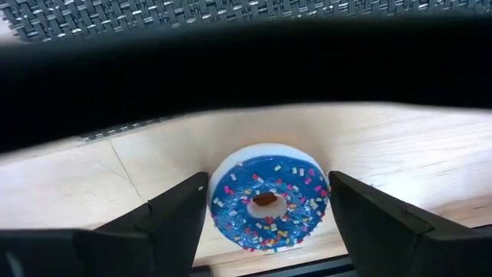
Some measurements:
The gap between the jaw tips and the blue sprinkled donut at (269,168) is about 2.0 cm.
